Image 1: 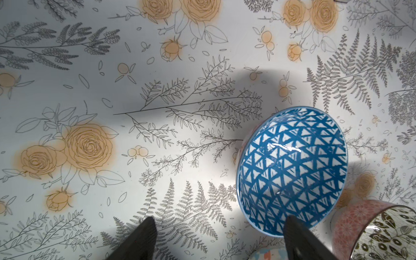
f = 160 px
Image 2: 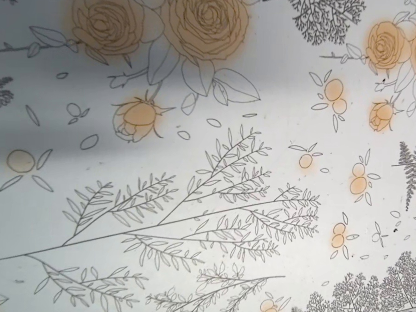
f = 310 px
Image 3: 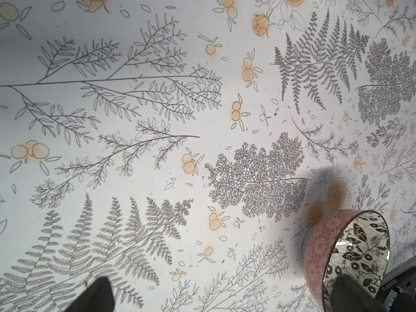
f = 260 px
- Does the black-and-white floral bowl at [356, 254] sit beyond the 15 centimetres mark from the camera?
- yes
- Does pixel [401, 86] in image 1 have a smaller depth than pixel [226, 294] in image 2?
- no
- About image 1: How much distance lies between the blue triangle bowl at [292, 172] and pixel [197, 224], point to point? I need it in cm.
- 13 centimetres
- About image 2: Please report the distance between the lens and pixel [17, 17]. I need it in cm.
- 14 centimetres
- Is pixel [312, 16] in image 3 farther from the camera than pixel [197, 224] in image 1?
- yes
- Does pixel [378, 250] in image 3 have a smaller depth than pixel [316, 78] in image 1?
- no
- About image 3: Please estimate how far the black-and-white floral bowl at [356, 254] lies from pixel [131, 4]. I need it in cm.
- 35 centimetres
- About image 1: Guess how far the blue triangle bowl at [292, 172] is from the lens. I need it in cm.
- 19 centimetres
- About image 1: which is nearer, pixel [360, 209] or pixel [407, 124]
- pixel [360, 209]
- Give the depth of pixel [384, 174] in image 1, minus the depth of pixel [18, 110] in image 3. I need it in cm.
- 8 centimetres
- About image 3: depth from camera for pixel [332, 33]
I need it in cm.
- 28 centimetres
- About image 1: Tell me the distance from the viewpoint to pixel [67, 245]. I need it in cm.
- 18 centimetres
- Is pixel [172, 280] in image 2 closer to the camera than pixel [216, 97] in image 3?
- yes
